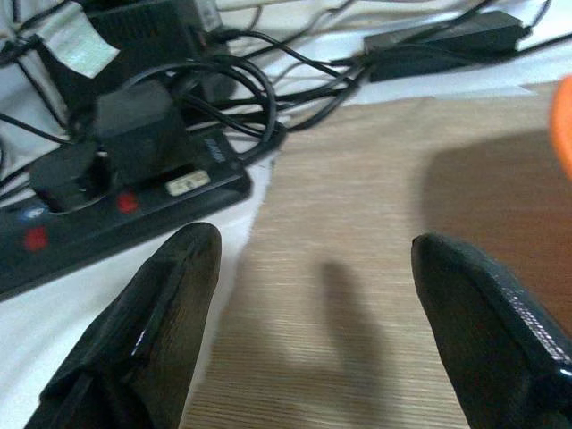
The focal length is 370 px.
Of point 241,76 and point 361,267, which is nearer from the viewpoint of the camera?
point 361,267

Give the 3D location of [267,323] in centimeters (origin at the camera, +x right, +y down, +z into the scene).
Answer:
(-1.0, 4.7, 15.6)

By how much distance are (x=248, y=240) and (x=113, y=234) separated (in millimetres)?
81

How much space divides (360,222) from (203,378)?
10.7 cm

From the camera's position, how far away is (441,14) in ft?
1.161

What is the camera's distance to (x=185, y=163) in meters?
0.201

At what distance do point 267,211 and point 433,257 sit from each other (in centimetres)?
13.9

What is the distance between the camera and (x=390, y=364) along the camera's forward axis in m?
0.131

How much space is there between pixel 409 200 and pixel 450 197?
21 millimetres

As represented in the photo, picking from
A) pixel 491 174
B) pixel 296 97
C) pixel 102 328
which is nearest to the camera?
pixel 102 328

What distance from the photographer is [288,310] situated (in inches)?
6.24

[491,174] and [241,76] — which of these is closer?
[491,174]

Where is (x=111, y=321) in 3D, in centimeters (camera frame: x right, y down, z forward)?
(-3.1, 1.9, 6.3)

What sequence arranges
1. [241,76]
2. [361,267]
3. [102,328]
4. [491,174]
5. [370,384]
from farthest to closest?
1. [241,76]
2. [491,174]
3. [361,267]
4. [370,384]
5. [102,328]

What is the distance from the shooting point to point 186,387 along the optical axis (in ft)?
0.254

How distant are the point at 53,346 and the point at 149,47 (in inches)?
10.32

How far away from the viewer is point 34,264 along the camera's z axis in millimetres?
202

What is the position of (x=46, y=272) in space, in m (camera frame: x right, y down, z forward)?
(-0.141, 0.033, 0.206)

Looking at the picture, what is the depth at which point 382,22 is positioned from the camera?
37.3cm

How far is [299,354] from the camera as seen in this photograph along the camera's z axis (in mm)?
142

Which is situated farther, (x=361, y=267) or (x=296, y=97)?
(x=296, y=97)

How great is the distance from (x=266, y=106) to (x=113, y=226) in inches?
5.42

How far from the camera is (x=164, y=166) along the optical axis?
0.195 m
